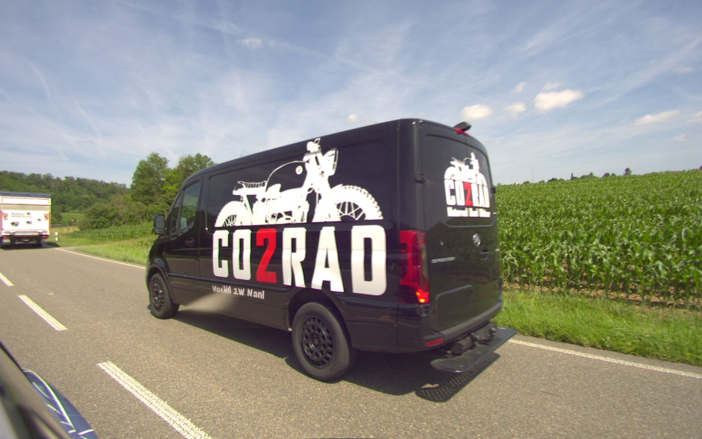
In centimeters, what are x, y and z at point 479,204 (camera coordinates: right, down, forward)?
(91, -9, 247)

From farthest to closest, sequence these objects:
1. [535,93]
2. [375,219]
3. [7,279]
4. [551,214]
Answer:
[7,279] > [375,219] > [535,93] > [551,214]

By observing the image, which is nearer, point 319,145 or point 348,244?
point 348,244

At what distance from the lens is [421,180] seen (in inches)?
111

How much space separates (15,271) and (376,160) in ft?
50.0

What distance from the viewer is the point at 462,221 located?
2.50 meters

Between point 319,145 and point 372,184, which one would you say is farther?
point 319,145

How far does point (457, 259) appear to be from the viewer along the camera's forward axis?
247 centimetres

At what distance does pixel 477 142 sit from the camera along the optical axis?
252 cm

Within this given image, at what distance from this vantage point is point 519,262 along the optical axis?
230cm

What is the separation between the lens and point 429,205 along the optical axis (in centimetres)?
275

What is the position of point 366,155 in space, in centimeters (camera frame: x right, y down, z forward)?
(18, -53, 318)

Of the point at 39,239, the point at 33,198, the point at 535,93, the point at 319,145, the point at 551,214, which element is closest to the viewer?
the point at 551,214

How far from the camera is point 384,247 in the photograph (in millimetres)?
2934

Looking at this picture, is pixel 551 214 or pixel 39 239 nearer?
pixel 551 214

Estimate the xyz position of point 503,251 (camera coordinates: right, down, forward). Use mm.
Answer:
(1018, 208, 2353)

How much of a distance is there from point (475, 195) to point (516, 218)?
0.32 m

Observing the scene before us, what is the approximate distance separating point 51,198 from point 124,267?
15.4 meters

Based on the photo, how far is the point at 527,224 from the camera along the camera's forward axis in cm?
228

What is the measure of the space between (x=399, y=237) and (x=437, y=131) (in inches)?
33.0

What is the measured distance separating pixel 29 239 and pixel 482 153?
28977mm

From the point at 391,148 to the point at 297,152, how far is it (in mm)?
1170

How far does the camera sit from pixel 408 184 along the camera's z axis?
2.88m
